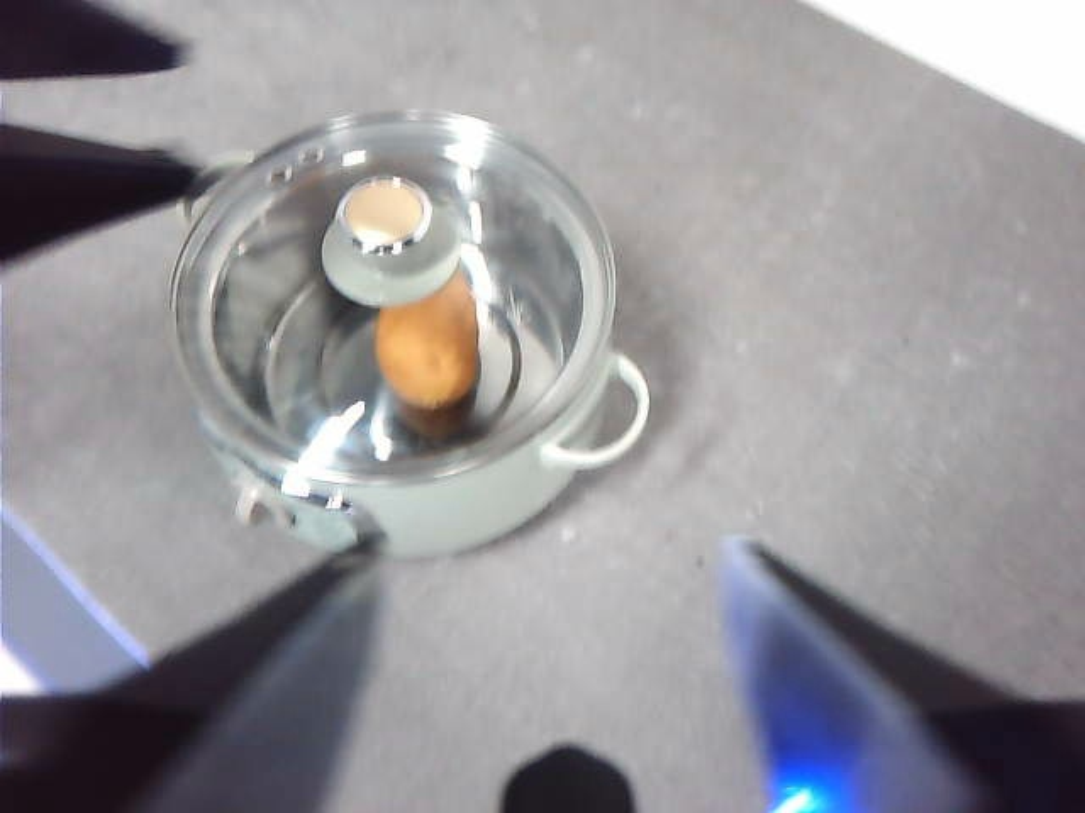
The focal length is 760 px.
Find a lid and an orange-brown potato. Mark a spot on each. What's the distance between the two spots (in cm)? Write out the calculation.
Lid: pixel (428, 199), depth ~ 37.4 cm
Orange-brown potato: pixel (428, 337), depth ~ 44.1 cm
Gap in the image plane ~ 6.3 cm
Depth gap = 44.1 - 37.4 = 6.7 cm
Total distance = sqrt(gap in the image plane**2 + depth gap**2) = sqrt(6.3**2 + 6.7**2) = 9.2 cm
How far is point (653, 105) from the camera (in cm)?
67.4
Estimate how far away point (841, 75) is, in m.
0.696
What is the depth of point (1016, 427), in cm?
54.1
